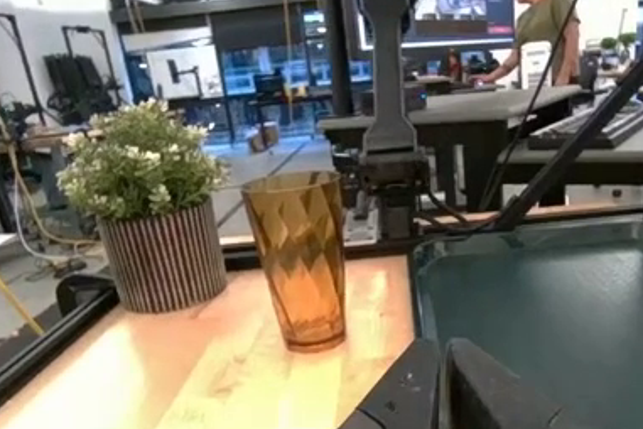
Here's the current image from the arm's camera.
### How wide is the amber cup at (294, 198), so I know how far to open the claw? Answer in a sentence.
The amber cup at (294, 198) is approximately 73 mm in width.

